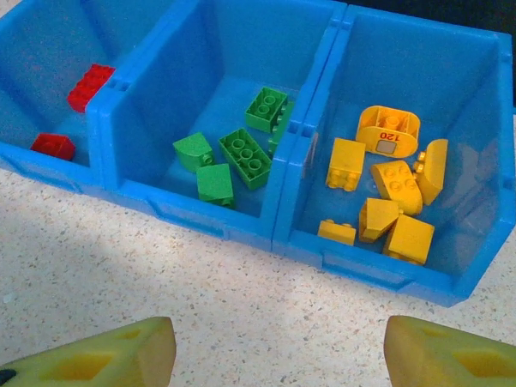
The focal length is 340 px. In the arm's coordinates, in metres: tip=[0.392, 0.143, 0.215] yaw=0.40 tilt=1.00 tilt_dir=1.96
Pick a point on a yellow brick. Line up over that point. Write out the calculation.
Yellow brick: at (346, 163)
Spot straight below the gripper: (274, 383)
Error right in the picture ≈ 0.070 m
Error up in the picture ≈ 0.189 m
Picture right, in the arm's axes = (cos(yaw), sin(yaw)) = (cos(0.40), sin(0.40)) = (0.921, 0.389)
Picture up, in the arm's axes = (-sin(yaw), cos(yaw)) = (-0.389, 0.921)
Move = error right × picture right + error up × picture up = 0.070 × (0.921, 0.389) + 0.189 × (-0.389, 0.921) = (-0.009, 0.201) m
New position = tip + move = (0.392, 0.143) + (-0.009, 0.201) = (0.383, 0.344) m
Distance to move = √((-0.009)² + 0.201²) = 0.201 m
Already lined up (within 0.02 m)? 0.201 ≥ 0.02, so no
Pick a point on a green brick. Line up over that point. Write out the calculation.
Green brick: at (262, 111)
Spot straight below the gripper: (274, 383)
Error right in the picture ≈ -0.014 m
Error up in the picture ≈ 0.273 m
Picture right, in the arm's axes = (cos(yaw), sin(yaw)) = (cos(0.40), sin(0.40)) = (0.921, 0.389)
Picture up, in the arm's axes = (-sin(yaw), cos(yaw)) = (-0.389, 0.921)
Move = error right × picture right + error up × picture up = -0.014 × (0.921, 0.389) + 0.273 × (-0.389, 0.921) = (-0.119, 0.246) m
New position = tip + move = (0.392, 0.143) + (-0.119, 0.246) = (0.273, 0.389) m
Distance to move = √((-0.119)² + 0.246²) = 0.273 m
Already lined up (within 0.02 m)? 0.273 ≥ 0.02, so no
